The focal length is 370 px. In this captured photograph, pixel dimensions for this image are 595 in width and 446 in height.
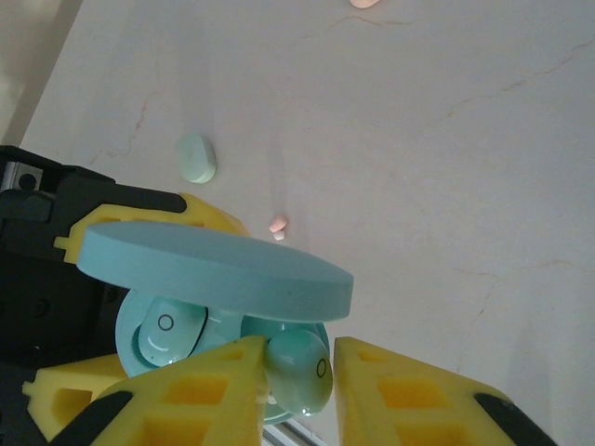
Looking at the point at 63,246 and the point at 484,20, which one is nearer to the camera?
the point at 63,246

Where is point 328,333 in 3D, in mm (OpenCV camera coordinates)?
(34, 114, 377)

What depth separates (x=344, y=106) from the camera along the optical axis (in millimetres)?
392

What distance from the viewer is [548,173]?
323 millimetres

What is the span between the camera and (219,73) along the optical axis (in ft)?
1.47

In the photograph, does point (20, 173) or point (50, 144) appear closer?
point (20, 173)

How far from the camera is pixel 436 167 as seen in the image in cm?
35.6

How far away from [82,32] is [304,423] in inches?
23.98

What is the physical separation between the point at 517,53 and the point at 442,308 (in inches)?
9.88

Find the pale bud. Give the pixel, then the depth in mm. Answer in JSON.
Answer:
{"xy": [196, 156], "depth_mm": 419}

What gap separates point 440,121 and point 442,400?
0.34 meters

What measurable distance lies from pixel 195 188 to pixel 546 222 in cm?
36.8

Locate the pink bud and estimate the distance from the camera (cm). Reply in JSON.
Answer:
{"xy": [277, 225], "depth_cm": 39.4}

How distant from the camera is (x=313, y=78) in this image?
16.02 inches

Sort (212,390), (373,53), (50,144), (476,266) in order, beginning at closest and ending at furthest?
1. (212,390)
2. (476,266)
3. (373,53)
4. (50,144)

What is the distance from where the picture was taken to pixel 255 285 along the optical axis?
6.7 cm

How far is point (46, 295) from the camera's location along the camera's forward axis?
12.9cm

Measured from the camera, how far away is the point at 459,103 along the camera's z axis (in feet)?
1.16

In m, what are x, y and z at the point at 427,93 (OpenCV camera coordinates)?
(0.132, -0.130, 0.364)
